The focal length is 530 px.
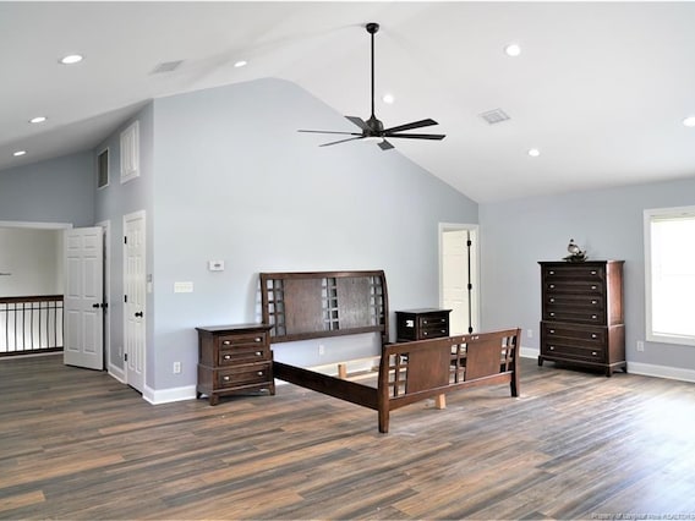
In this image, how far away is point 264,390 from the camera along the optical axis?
5974 millimetres

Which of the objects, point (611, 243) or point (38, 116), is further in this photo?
point (611, 243)

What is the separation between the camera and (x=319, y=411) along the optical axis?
523 cm

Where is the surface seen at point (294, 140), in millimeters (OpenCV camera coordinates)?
(-672, -1516, 6604)

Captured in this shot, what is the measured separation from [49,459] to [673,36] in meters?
5.89

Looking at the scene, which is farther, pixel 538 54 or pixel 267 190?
pixel 267 190

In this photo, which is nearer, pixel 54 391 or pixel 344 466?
pixel 344 466

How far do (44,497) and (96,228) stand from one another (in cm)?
476

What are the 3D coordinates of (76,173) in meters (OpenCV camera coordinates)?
(-4.06, -1.31, 7.77)

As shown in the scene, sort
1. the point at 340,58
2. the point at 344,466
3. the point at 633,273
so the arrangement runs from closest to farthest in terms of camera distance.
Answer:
the point at 344,466 → the point at 340,58 → the point at 633,273

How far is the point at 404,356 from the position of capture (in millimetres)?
4717

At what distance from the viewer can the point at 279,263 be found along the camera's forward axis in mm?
6466

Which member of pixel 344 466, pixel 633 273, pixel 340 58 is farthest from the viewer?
pixel 633 273

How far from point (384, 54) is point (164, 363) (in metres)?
4.00

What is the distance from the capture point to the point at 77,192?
779cm

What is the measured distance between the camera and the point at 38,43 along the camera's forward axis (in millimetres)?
2875

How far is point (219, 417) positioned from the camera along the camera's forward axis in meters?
4.98

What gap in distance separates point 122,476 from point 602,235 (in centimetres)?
663

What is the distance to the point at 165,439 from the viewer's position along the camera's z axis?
4.34 metres

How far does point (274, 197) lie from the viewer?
6.42 meters

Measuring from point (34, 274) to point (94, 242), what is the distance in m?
3.58

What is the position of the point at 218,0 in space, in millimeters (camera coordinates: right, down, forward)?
(-781, -1571, 3157)

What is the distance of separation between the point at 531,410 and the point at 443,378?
3.31ft
